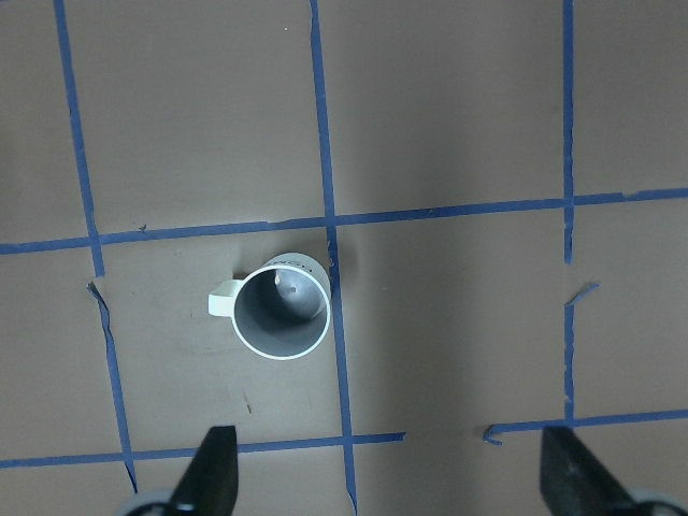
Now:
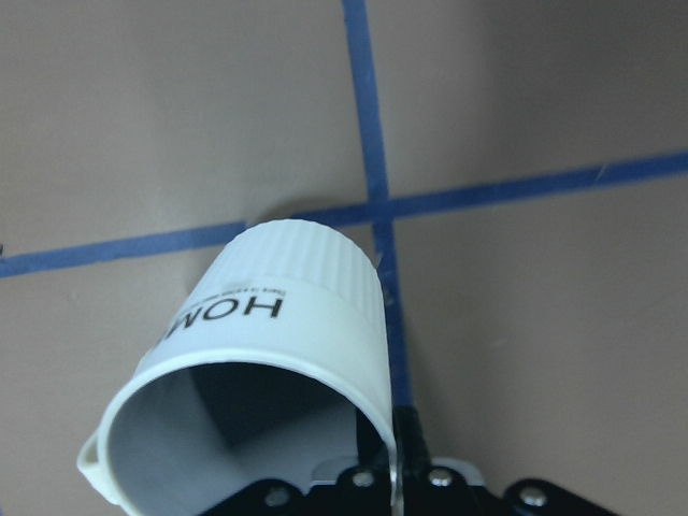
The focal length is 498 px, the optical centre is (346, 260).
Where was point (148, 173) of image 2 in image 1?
[225, 196]
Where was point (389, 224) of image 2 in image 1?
[335, 228]
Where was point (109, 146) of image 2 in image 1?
[209, 182]
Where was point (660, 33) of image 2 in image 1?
[454, 155]
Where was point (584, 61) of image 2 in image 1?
[422, 164]
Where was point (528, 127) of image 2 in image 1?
[398, 189]
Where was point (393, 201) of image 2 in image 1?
[337, 218]
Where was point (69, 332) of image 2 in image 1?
[174, 270]
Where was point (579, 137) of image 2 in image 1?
[420, 195]
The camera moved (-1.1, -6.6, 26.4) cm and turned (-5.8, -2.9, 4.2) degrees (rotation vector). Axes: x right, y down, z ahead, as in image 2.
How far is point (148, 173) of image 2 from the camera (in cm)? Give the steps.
Match in image 1: (225, 196)
Lens distortion: small
With the camera's turn undone = (225, 196) rotated by (5.8, 2.9, -4.2) degrees = (243, 153)
Parallax in x = 243 - 148 = 95 px
Pixels from centre = 243 - 346 = -103 px
Depth = (focal length * move right - pixels from centre * move ahead) / parallax = (498 * (-1.1) - (-103) * 26.4) / 95 = (-547.8 - (-2719.2)) / 95 = 2171.4 / 95 = 22.9 cm
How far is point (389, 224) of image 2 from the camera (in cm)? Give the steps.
Match in image 1: (335, 228)
Lens distortion: small
With the camera's turn undone = (335, 228) rotated by (5.8, 2.9, -4.2) degrees = (356, 177)
Parallax in y = 177 - 224 = -47 px
Pixels from centre = 177 - 260 = -83 px
Depth = (focal length * move down - pixels from centre * move ahead) / parallax = (498 * (-6.6) - (-83) * 26.4) / (-47) = (-3286.8 - (-2191.2)) / (-47) = -1095.6 / (-47) = 23.3 cm
